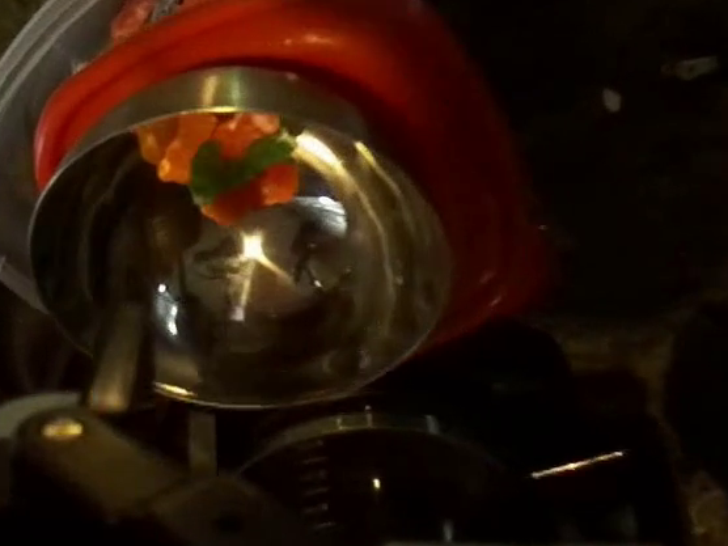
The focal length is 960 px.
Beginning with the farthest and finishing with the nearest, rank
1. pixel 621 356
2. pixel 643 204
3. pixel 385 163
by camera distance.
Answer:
pixel 621 356 → pixel 643 204 → pixel 385 163

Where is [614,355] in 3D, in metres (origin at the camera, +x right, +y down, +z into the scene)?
(0.127, 0.042, 0.522)

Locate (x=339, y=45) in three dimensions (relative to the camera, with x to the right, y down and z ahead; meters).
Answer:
(-0.007, -0.063, 0.264)

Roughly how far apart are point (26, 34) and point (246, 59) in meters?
0.084

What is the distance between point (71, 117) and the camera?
29.6cm

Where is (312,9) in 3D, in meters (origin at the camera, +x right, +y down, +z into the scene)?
(-0.015, -0.073, 0.265)

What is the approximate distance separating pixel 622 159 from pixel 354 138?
8.71 inches

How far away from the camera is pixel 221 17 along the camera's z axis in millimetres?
268

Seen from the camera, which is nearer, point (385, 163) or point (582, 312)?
point (385, 163)

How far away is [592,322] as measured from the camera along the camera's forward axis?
1.659 ft

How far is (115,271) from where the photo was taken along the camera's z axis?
0.291m

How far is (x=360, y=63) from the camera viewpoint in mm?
266

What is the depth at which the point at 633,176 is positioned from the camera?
451mm

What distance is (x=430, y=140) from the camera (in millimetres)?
279

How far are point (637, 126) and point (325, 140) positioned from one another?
0.699ft

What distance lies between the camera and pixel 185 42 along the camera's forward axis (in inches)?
10.67

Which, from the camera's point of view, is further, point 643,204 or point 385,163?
point 643,204

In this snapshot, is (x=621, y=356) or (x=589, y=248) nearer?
(x=589, y=248)

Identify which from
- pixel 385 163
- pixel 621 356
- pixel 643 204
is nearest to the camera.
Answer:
pixel 385 163

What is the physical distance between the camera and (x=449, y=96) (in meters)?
0.284

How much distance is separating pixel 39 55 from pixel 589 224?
0.273 m

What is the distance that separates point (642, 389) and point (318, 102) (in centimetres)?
33.7
